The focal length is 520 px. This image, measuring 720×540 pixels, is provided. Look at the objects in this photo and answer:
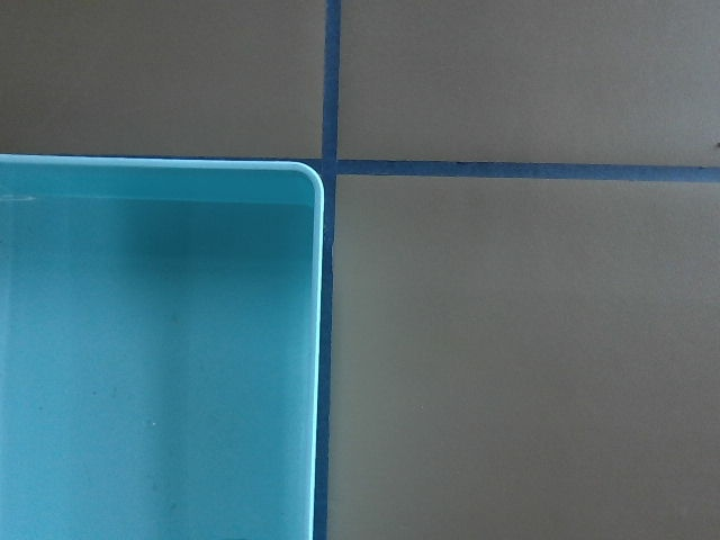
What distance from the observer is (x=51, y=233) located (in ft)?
1.165

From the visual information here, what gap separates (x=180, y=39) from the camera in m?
0.356

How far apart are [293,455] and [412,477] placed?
3.30 inches

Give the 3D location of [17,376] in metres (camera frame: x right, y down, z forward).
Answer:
(-0.237, 0.074, 0.357)

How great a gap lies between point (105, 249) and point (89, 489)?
167 mm

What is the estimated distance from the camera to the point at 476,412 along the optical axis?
14.12 inches

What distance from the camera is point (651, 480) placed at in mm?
359

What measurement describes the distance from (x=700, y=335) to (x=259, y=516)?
0.327m

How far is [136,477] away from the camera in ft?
1.172

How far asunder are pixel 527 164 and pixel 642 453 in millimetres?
215

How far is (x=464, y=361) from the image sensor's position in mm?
358

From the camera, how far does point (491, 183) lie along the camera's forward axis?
35.6 cm

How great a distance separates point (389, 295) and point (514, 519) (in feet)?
0.583

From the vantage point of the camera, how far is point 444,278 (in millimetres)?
357

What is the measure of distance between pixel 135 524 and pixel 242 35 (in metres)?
0.344

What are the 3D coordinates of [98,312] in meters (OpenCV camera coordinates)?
(-0.180, 0.030, 0.356)

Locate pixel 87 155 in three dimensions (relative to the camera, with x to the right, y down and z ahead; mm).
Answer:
(-189, -78, 358)

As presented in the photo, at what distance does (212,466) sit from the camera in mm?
357
